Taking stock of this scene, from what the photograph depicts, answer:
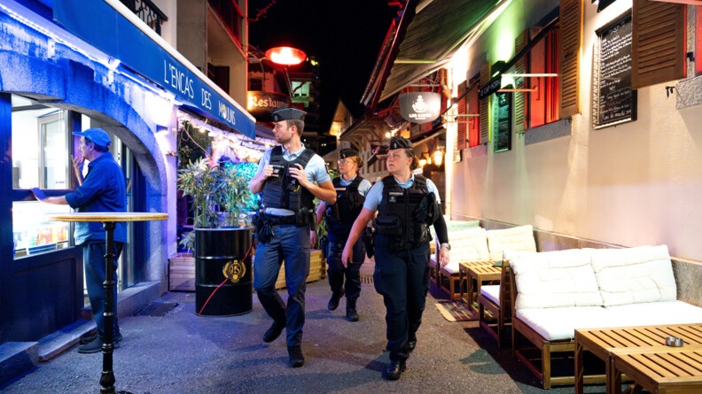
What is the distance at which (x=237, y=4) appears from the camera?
1583 centimetres

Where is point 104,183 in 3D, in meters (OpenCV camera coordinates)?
(-2.36, -0.13, 4.48)

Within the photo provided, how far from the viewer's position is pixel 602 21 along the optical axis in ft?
18.3

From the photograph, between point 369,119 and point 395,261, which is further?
point 369,119

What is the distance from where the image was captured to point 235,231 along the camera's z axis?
6.01 m

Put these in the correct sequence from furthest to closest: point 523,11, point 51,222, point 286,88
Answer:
point 286,88, point 523,11, point 51,222

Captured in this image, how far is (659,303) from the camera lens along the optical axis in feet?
14.3

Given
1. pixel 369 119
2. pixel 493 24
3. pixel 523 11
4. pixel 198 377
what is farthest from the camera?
pixel 369 119

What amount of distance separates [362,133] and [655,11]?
24.6m

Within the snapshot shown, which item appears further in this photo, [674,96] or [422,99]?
[422,99]

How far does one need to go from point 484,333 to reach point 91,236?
4.20 metres

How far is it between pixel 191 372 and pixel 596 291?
373 cm

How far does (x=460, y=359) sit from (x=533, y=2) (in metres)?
6.00

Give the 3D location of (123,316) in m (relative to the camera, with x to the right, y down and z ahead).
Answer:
(-2.80, 1.47, 5.77)

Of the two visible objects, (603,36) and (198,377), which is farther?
(603,36)

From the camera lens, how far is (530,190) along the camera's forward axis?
25.2ft

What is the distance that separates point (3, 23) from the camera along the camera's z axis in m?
3.90

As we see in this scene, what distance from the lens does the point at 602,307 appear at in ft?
14.2

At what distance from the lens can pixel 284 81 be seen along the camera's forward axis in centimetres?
3400

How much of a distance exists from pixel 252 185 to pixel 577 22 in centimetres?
465

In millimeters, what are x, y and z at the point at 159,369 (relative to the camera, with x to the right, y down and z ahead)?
(-1668, 1509, 4086)

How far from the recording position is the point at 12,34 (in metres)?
4.02

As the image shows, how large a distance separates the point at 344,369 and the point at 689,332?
2.65 metres
